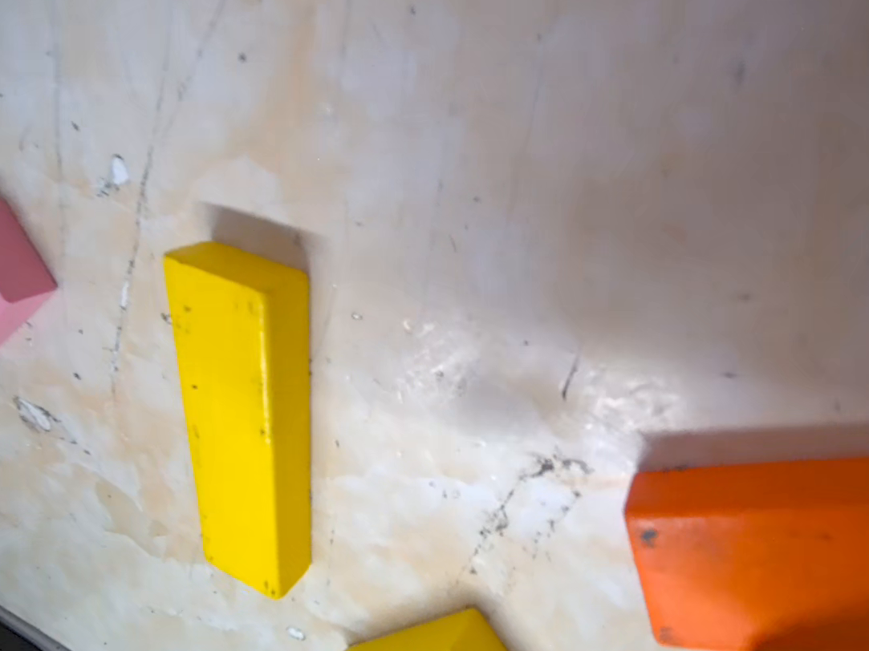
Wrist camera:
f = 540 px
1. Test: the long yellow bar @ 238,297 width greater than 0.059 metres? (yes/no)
No.
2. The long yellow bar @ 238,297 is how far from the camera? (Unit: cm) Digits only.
11.3
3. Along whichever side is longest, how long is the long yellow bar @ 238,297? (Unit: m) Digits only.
0.088
